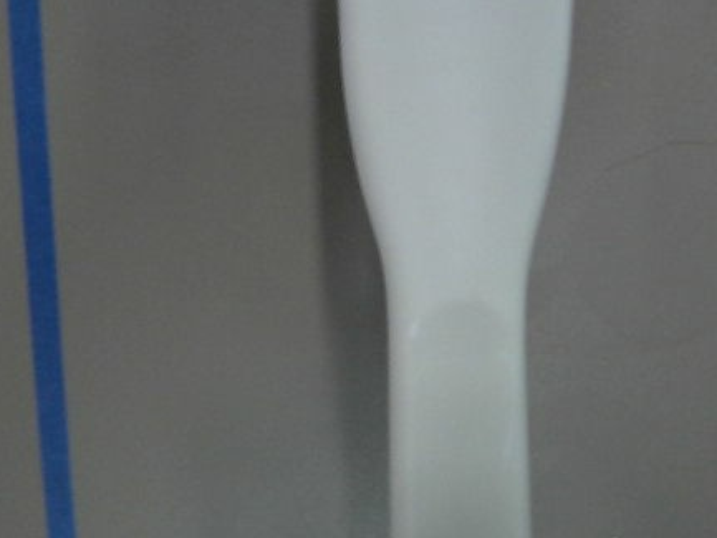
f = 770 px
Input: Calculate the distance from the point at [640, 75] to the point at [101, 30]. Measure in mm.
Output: 167 millimetres
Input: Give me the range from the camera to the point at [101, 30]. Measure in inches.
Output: About 9.2 inches.
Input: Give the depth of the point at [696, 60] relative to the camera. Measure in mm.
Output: Its depth is about 231 millimetres.
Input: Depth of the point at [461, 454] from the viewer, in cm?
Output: 17.1 centimetres from the camera.
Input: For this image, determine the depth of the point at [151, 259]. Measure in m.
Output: Roughly 0.255 metres from the viewpoint.
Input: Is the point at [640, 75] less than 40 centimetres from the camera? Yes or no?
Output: Yes
